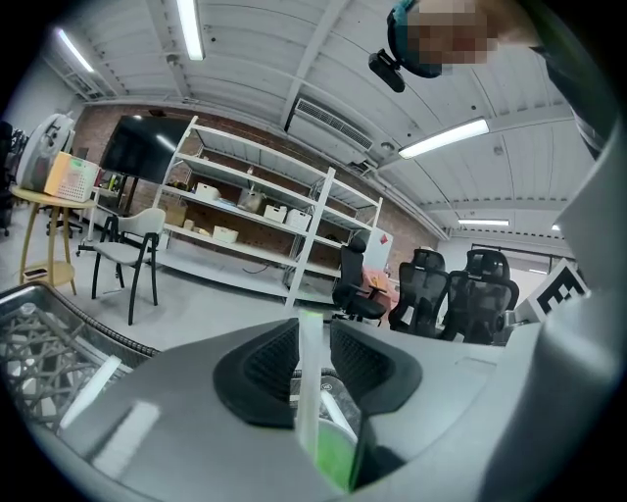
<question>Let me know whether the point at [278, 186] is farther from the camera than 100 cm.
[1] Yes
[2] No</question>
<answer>[1] Yes</answer>
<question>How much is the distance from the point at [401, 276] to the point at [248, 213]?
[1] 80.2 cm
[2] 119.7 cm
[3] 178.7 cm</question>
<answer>[3] 178.7 cm</answer>
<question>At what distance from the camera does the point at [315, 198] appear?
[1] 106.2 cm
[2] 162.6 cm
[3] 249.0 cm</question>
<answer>[3] 249.0 cm</answer>
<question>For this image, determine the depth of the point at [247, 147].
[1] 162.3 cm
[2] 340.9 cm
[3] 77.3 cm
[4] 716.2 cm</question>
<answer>[1] 162.3 cm</answer>
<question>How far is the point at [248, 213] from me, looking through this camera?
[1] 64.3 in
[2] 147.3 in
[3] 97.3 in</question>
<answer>[1] 64.3 in</answer>
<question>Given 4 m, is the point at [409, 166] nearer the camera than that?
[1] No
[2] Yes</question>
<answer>[2] Yes</answer>
